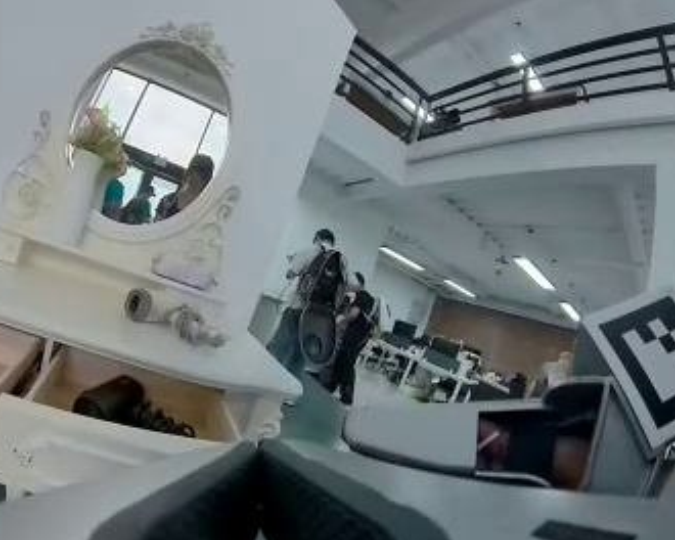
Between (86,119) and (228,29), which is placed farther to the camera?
(228,29)

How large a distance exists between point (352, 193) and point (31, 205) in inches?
147.35

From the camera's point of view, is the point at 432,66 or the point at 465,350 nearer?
the point at 432,66

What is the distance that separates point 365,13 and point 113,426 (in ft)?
17.439

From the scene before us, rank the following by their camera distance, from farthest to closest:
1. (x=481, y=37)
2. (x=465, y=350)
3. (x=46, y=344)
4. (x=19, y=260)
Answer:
(x=465, y=350) > (x=481, y=37) > (x=19, y=260) > (x=46, y=344)

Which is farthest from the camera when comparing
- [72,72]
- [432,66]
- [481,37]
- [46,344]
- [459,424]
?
[432,66]

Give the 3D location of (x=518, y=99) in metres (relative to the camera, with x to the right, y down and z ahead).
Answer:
(1.791, -1.604, 2.700)

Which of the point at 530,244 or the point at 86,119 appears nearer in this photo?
the point at 86,119

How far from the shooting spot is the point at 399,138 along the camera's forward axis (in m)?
3.406

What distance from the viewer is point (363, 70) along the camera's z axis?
330.8 cm

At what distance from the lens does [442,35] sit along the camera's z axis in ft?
11.917

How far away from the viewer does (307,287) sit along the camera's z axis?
221.0 centimetres

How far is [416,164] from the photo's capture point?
10.697ft

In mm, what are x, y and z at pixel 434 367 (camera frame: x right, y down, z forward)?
(1715, 1646, 5273)

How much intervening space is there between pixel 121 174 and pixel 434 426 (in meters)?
0.938

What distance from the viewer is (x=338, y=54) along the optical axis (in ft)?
3.514

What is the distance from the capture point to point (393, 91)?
11.643 feet

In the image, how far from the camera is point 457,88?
328.4 centimetres

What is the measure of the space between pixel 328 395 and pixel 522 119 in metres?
3.229

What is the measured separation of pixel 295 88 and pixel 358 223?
352.2cm

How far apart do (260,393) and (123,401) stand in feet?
0.822

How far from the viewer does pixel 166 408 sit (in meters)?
0.494

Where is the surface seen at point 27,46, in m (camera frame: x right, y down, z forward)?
(-0.808, -0.662, 0.472)
